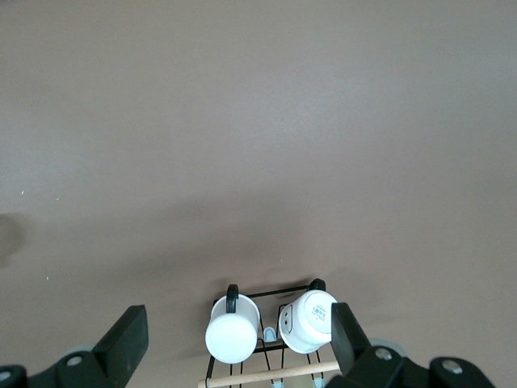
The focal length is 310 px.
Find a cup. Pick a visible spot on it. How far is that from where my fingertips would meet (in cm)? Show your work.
Where the fingertips would meet: at (239, 309), depth: about 16.4 cm
Cup: at (230, 337), depth: about 52.1 cm
Ahead = object depth - fingertip depth = 52.1 - 16.4 = 35.7 cm
Right of the fingertips: about -3.9 cm
Down from the fingertips: about 17.8 cm
Total distance = sqrt(ahead^2 + right^2 + down^2) = sqrt(35.7^2 + (-3.9)^2 + 17.8^2) = 40.1 cm
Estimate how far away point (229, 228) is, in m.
0.644
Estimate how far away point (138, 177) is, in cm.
62.7
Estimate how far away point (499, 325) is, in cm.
68.2
